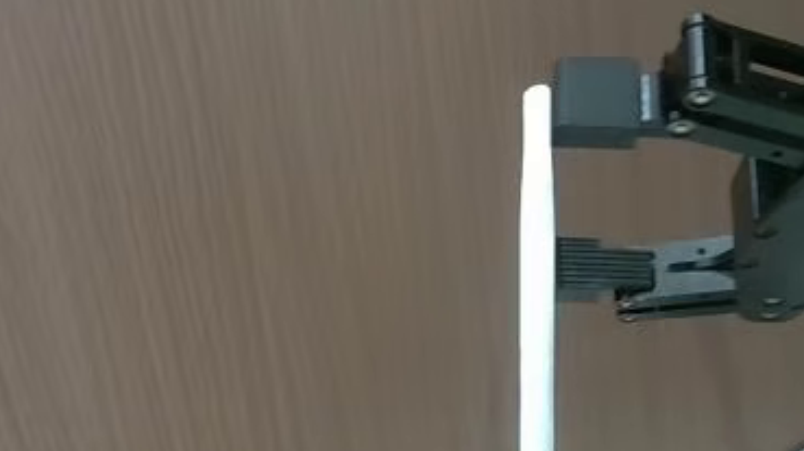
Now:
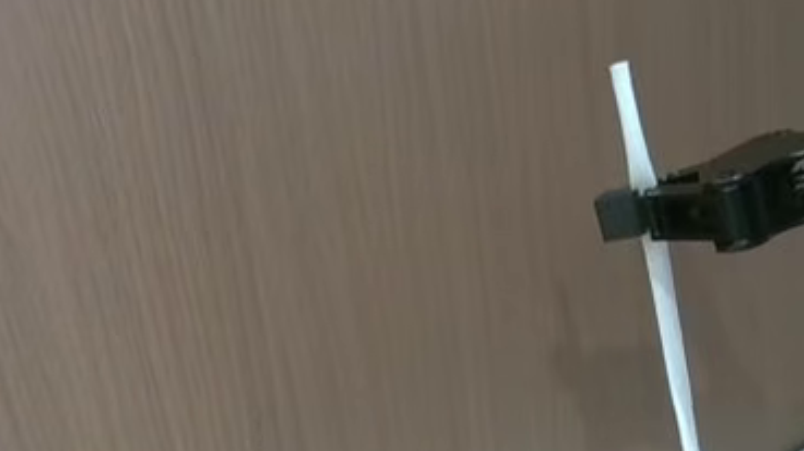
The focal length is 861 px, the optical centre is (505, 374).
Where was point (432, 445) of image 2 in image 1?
[432, 445]
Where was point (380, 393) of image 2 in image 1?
[380, 393]
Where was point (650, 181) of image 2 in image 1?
moved
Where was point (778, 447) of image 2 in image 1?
[779, 448]
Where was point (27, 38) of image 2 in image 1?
[27, 37]
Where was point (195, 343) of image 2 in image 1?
[194, 342]
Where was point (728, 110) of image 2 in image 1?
hidden
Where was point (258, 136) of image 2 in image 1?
[257, 135]
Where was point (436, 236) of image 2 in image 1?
[436, 236]
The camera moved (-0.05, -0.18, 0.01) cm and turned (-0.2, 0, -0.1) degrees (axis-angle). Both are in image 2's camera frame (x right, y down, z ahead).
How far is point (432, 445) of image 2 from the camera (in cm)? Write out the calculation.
Same point in image 1: (432, 445)
Lens distortion: small
Corrected for the turn = (432, 445) rotated by (0.2, 0, 0.1) degrees = (432, 442)
Parallax in y = 442 − 445 = -3 px, too small to triangulate
Depth ≈ 49.3 cm
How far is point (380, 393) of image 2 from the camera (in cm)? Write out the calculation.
Same point in image 1: (380, 393)
Lens distortion: small
Corrected for the turn = (380, 393) rotated by (0.2, 0, 0.1) degrees = (380, 390)
Parallax in y = 390 − 393 = -3 px, too small to triangulate
Depth ≈ 46.1 cm
